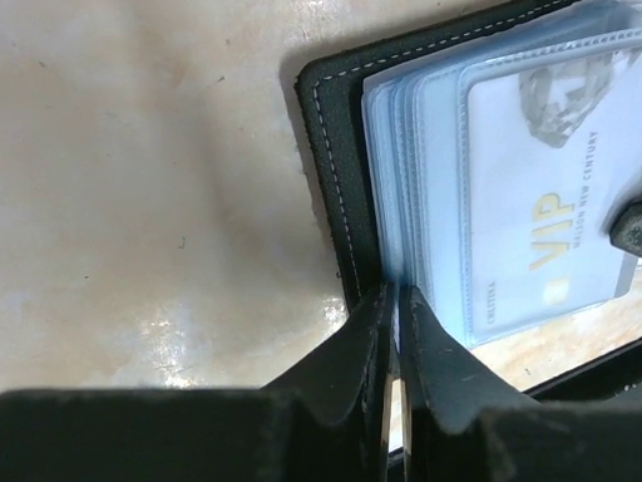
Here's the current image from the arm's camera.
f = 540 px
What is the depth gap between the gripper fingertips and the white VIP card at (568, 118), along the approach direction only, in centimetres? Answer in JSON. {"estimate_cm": 2.1}
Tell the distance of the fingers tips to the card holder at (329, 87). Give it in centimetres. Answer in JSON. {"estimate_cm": 6.2}
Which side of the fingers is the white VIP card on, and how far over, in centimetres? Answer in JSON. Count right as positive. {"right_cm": 4.2}
